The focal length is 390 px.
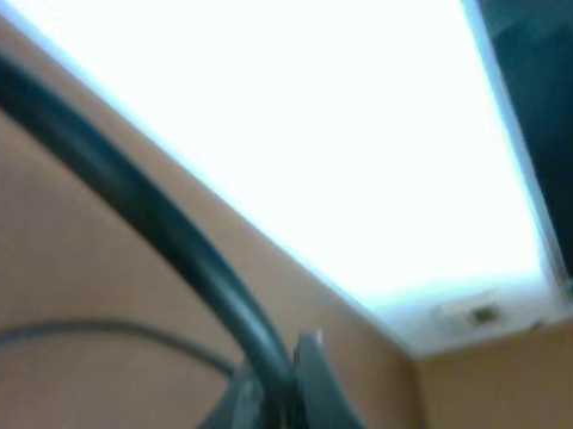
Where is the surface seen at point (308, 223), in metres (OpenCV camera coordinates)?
(0.037, 0.015, 0.653)

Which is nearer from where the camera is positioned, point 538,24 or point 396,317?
point 538,24

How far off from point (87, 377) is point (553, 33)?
56.8cm

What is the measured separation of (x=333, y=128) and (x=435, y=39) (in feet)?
0.509

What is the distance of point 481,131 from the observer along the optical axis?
506 millimetres

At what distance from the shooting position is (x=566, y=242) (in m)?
0.677

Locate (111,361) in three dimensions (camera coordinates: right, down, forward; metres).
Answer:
(-0.151, 0.128, 0.336)

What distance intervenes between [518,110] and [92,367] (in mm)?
549

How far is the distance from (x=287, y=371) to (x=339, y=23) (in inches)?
16.28

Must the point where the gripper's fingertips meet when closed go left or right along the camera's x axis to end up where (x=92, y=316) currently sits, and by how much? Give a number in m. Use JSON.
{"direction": "left", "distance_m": 0.169}

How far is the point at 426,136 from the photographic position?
51.4 centimetres

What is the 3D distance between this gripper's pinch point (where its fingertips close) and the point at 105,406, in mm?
294

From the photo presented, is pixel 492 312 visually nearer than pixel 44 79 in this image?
No

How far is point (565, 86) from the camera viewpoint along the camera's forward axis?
458 mm

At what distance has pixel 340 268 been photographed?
29.61 inches

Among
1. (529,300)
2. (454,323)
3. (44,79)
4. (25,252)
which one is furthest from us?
(454,323)

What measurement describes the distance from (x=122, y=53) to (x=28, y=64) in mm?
97

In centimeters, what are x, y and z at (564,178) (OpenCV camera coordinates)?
(41.3, -5.4, 56.5)

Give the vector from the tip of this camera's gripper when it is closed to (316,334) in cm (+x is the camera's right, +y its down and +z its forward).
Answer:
(4.9, 15.9, 52.6)

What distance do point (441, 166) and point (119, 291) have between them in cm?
44.6

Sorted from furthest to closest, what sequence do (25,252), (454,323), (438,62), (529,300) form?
1. (454,323)
2. (529,300)
3. (438,62)
4. (25,252)

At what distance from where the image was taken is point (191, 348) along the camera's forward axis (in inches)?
16.19

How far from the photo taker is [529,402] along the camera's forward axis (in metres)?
0.834

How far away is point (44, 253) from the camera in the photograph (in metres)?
0.324

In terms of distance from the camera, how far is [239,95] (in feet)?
1.561

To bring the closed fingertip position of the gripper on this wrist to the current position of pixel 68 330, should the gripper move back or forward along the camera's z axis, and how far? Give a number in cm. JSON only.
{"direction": "forward", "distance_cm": 22.1}
